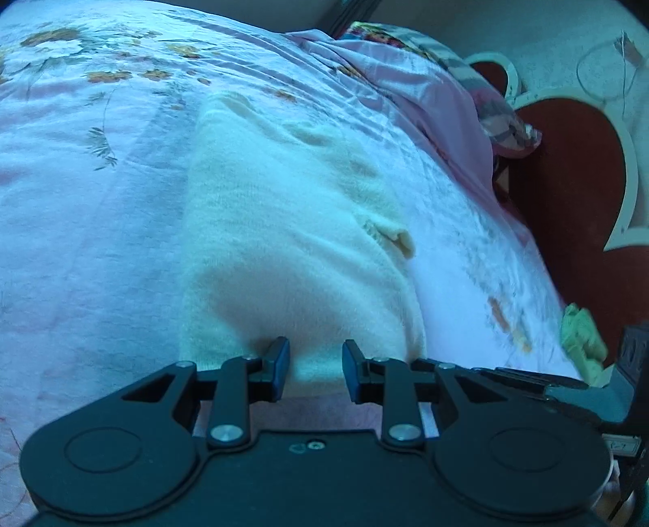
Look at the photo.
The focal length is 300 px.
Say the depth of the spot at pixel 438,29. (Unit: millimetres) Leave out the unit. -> 1254
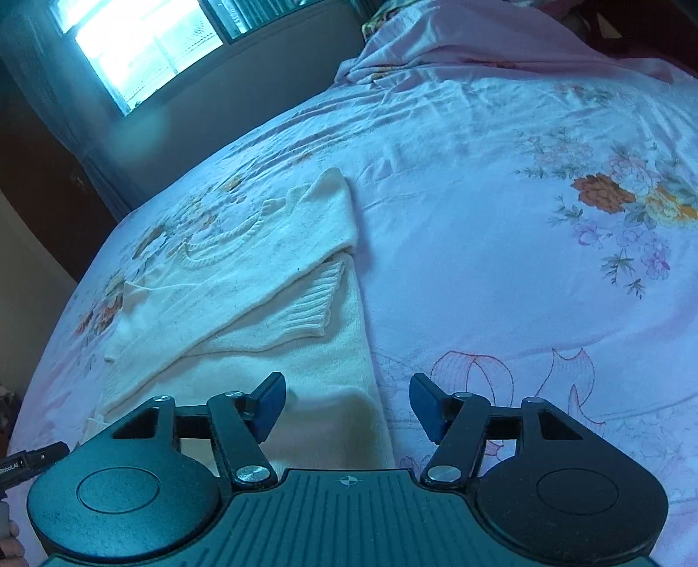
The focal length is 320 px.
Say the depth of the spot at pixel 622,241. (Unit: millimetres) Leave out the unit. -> 179
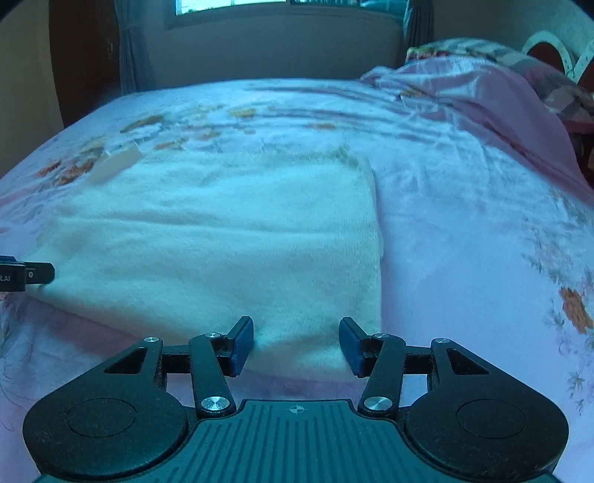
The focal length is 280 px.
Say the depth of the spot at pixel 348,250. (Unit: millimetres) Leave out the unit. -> 211
